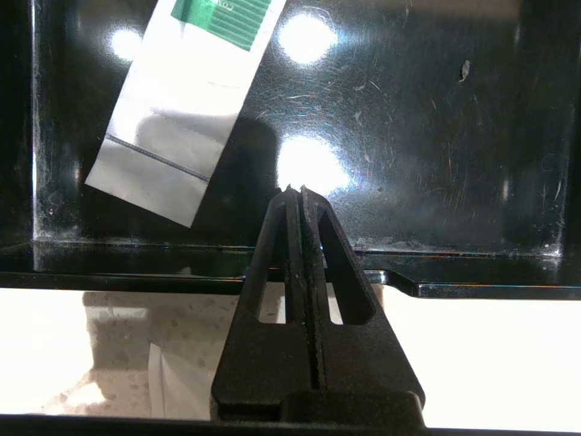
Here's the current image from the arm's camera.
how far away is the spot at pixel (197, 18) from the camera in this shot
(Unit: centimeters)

14.7

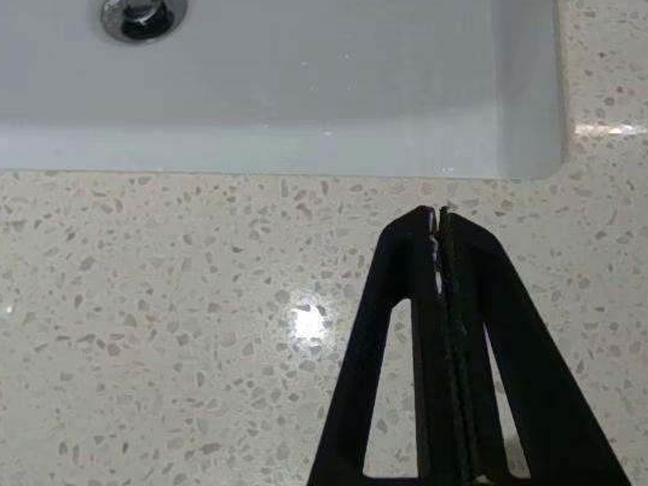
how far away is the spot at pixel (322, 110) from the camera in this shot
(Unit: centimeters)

39.8

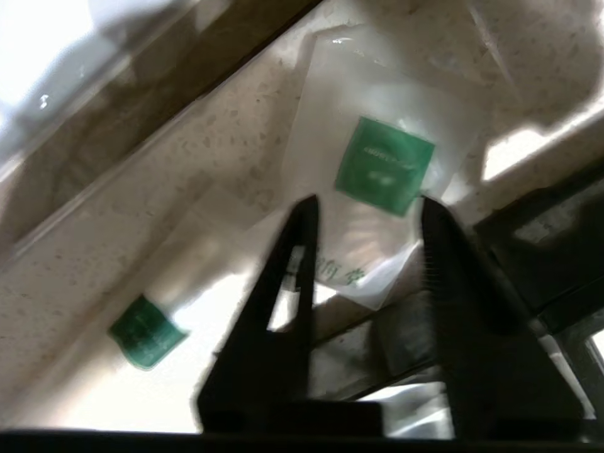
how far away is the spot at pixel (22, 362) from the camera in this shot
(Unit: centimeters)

20.6

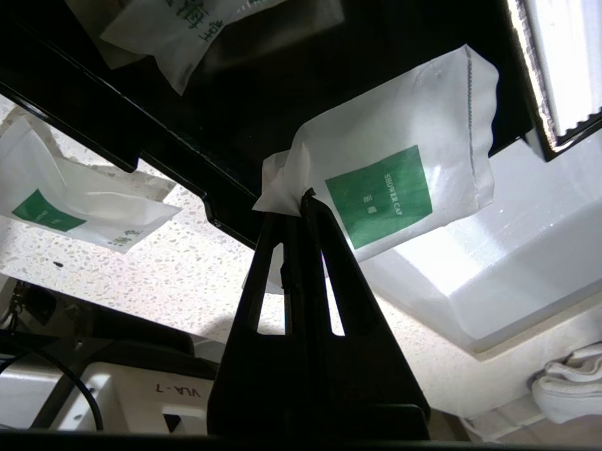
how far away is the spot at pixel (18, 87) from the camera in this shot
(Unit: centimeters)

13.7

